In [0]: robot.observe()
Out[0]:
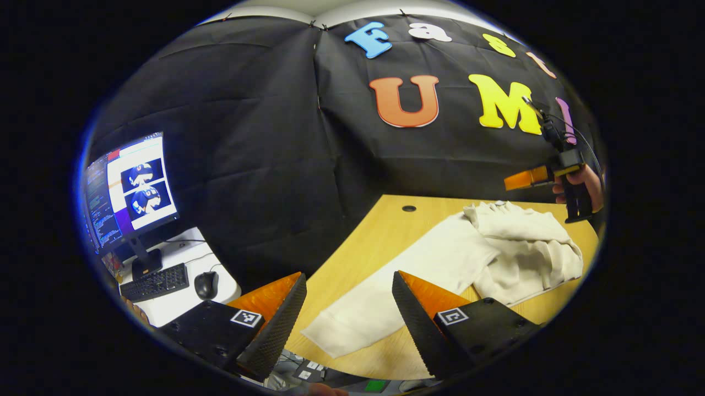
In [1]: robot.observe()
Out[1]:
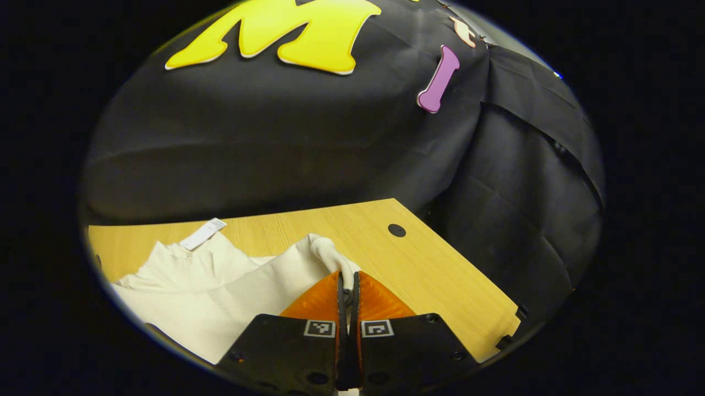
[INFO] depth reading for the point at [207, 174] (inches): 9.9
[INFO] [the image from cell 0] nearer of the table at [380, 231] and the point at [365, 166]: table at [380, 231]
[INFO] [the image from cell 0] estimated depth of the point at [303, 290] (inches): 5.0
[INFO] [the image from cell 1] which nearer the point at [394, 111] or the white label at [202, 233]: white label at [202, 233]
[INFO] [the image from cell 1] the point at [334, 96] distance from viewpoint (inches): 11.1
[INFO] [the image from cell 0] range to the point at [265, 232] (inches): 26.7
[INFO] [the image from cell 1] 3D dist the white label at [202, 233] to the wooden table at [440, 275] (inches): 20.9
